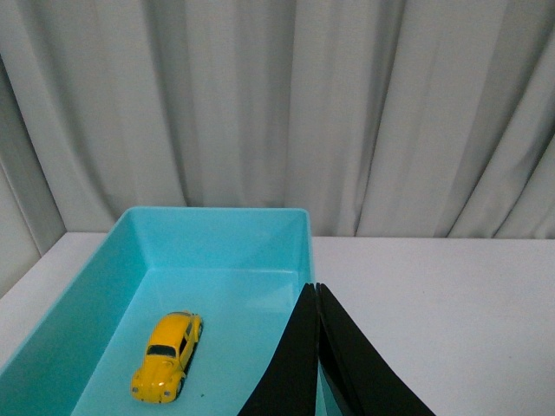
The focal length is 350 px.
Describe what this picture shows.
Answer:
A yellow toy car sits inside a light blue bin on a white surface, with a pale grey curtain behind and a black pointed gripper in the foreground.
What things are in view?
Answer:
Toy car, blue bin, white table, grey curtain, black gripper
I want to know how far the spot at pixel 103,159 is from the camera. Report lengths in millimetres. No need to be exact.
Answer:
510 millimetres
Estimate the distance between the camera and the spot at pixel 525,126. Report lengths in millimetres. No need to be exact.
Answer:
449 millimetres
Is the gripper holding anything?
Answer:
No, it doesn't appear to be holding anything.
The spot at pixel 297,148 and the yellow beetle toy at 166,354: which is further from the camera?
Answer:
the spot at pixel 297,148
